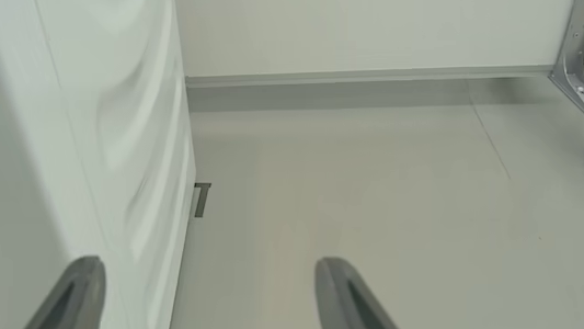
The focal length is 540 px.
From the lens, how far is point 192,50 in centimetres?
90.5

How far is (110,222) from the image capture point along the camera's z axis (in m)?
0.365

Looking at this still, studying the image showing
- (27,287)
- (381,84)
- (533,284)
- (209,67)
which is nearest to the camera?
(27,287)

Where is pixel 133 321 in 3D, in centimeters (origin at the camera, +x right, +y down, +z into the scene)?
(-13.0, 12.5, 41.0)

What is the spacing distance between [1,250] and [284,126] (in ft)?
2.439

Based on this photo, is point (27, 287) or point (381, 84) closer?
point (27, 287)

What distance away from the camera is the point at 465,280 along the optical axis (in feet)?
2.156

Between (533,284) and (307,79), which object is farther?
(307,79)

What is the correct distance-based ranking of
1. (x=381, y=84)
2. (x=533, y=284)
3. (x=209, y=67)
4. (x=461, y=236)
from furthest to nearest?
1. (x=381, y=84)
2. (x=209, y=67)
3. (x=461, y=236)
4. (x=533, y=284)

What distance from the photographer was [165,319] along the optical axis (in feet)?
1.790

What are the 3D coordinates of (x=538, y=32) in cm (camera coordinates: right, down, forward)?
(35.6, -19.0, 93.2)

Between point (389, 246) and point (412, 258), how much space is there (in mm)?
33

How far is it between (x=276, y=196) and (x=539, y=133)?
439 mm

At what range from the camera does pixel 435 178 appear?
2.769 ft

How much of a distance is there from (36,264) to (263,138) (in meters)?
0.692

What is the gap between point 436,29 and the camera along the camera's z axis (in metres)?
0.916

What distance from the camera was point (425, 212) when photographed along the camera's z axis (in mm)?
772

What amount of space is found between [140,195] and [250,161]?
43.7 centimetres

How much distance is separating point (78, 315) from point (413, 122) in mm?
945

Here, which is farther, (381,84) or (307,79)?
(381,84)

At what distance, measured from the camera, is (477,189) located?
0.816 metres

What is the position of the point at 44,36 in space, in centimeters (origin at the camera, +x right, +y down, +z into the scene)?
(-12.9, -6.8, 27.5)

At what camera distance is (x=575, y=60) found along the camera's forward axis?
956mm
